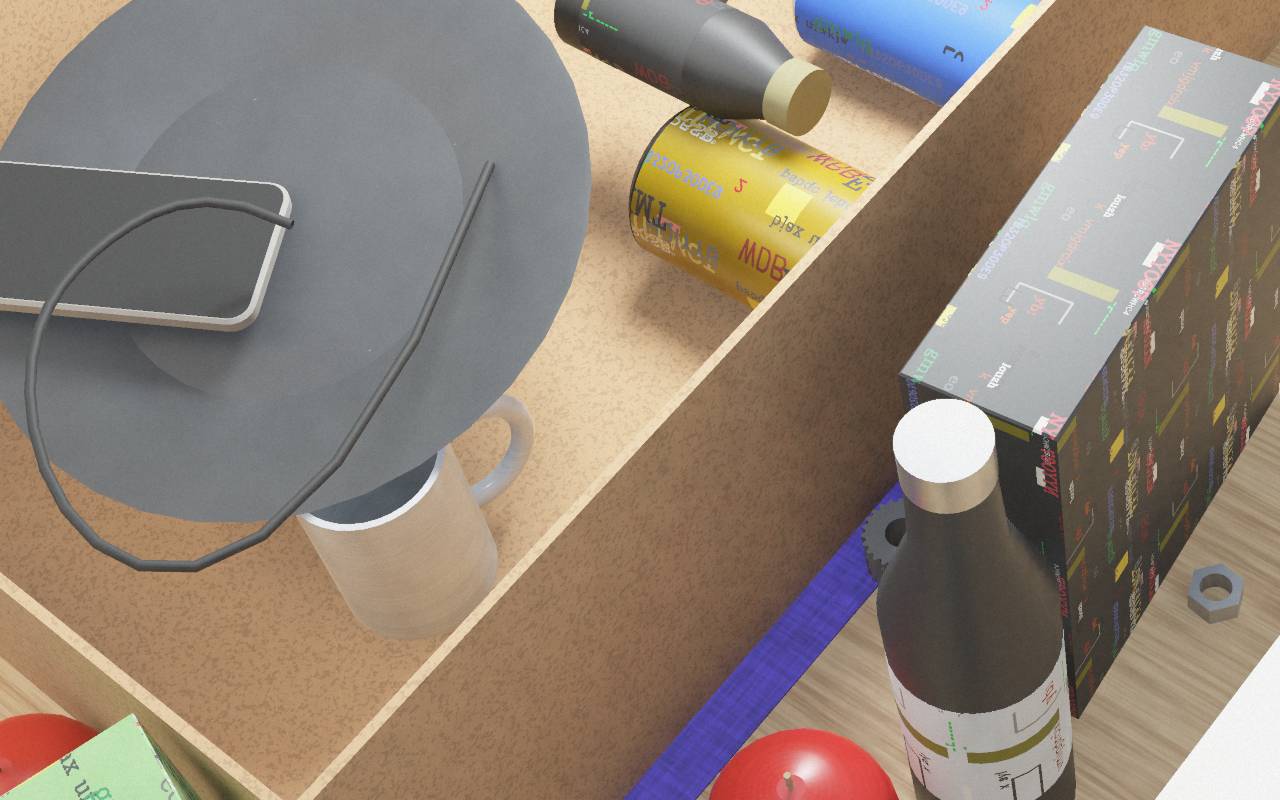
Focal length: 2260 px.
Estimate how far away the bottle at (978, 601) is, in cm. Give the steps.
Real size ≈ 5.8 cm
Edge pixels: (877, 610), (1059, 595)
Size in the image = √((1059 - 877)² + (610 - 595)²) = 183 px
Depth = focal length · real size / size in the image = 2260 · 5.8 / 183 = 71.6 cm
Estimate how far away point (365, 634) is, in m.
0.942
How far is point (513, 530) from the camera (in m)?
0.958
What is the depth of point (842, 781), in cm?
79.5
